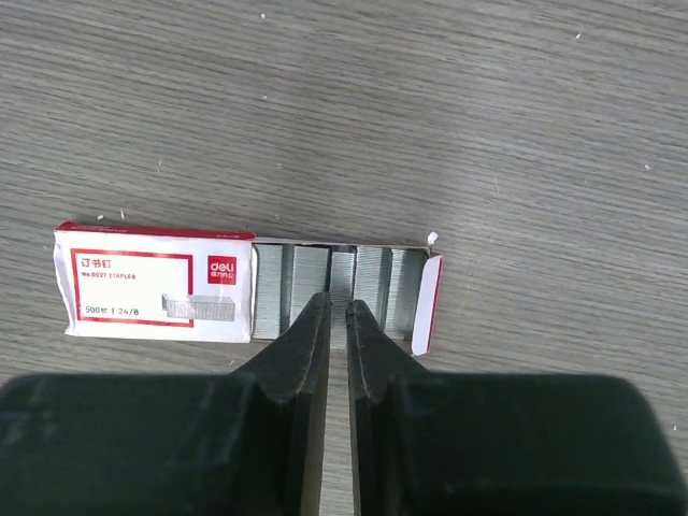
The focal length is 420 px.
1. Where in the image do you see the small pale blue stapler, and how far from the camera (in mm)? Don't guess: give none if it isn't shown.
none
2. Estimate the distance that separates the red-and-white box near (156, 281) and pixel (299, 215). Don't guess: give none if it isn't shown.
approximately 55 millimetres
